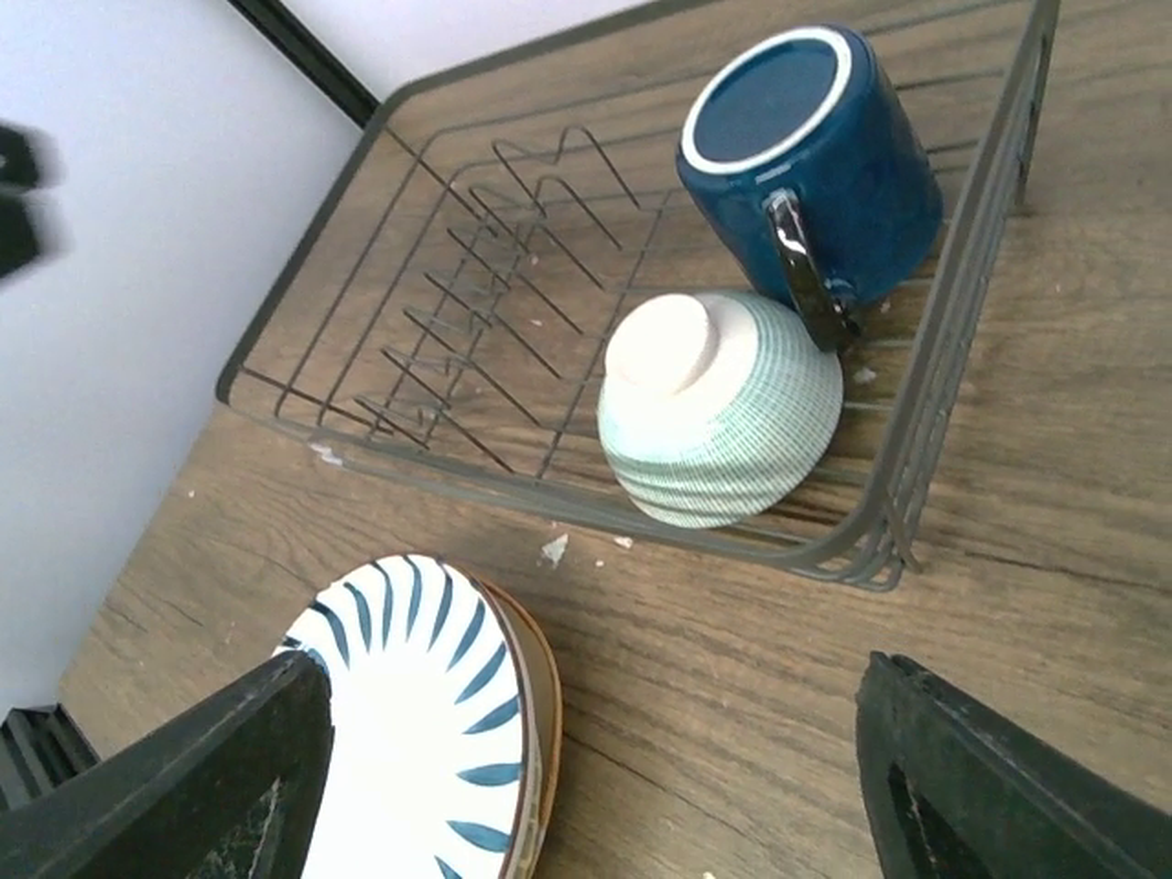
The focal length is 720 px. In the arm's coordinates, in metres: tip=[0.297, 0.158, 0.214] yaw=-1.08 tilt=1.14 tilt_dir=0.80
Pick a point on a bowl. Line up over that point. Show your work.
Bowl: pixel (722, 394)
Where the gripper would land: (924, 836)
Offset right in the image ≈ -0.022 m
Offset up in the image ≈ 0.145 m
Image right, in the arm's axes = (cos(yaw), sin(yaw)) = (cos(-1.08), sin(-1.08)) = (0.471, -0.882)
Image up, in the arm's axes = (-sin(yaw), cos(yaw)) = (0.882, 0.471)
Move = offset right × image right + offset up × image up = -0.022 × (0.471, -0.882) + 0.145 × (0.882, 0.471) = (0.118, 0.088) m
New position = tip + move = (0.297, 0.158) + (0.118, 0.088) = (0.415, 0.246) m
Distance to move = √(0.118² + 0.088²) = 0.147 m
Already lined up (within 0.02 m)? 0.147 ≥ 0.02, so no
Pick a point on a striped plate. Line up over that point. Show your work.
Striped plate: pixel (429, 770)
Where the gripper would land: (924, 836)
Offset right in the image ≈ -0.189 m
Offset up in the image ≈ 0.031 m
Image right, in the arm's axes = (cos(yaw), sin(yaw)) = (cos(-1.08), sin(-1.08)) = (0.471, -0.882)
Image up, in the arm's axes = (-sin(yaw), cos(yaw)) = (0.882, 0.471)
Move = offset right × image right + offset up × image up = -0.189 × (0.471, -0.882) + 0.031 × (0.882, 0.471) = (-0.062, 0.181) m
New position = tip + move = (0.297, 0.158) + (-0.062, 0.181) = (0.235, 0.339) m
Distance to move = √((-0.062)² + 0.181²) = 0.191 m
Already lined up (within 0.02 m)? 0.191 ≥ 0.02, so no
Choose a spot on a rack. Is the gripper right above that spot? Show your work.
Rack: pixel (442, 374)
Where the gripper would land: (924, 836)
Offset right in the image ≈ -0.250 m
Offset up in the image ≈ 0.300 m
Image right, in the arm's axes = (cos(yaw), sin(yaw)) = (cos(-1.08), sin(-1.08)) = (0.471, -0.882)
Image up, in the arm's axes = (-sin(yaw), cos(yaw)) = (0.882, 0.471)
Move = offset right × image right + offset up × image up = -0.250 × (0.471, -0.882) + 0.300 × (0.882, 0.471) = (0.147, 0.362) m
New position = tip + move = (0.297, 0.158) + (0.147, 0.362) = (0.444, 0.520) m
Distance to move = √(0.147² + 0.362²) = 0.391 m
Lined up (within 0.02 m)? 0.391 ≥ 0.02, so no
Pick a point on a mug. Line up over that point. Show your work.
Mug: pixel (803, 165)
Where the gripper would land: (924, 836)
Offset right in the image ≈ 0.032 m (measured parallel to the ground, though from here the point appears left of the landing spot)
Offset up in the image ≈ 0.202 m
Image right, in the arm's axes = (cos(yaw), sin(yaw)) = (cos(-1.08), sin(-1.08)) = (0.471, -0.882)
Image up, in the arm's axes = (-sin(yaw), cos(yaw)) = (0.882, 0.471)
Move = offset right × image right + offset up × image up = 0.032 × (0.471, -0.882) + 0.202 × (0.882, 0.471) = (0.193, 0.067) m
New position = tip + move = (0.297, 0.158) + (0.193, 0.067) = (0.490, 0.225) m
Distance to move = √(0.193² + 0.067²) = 0.204 m
Already lined up (within 0.02 m)? 0.204 ≥ 0.02, so no
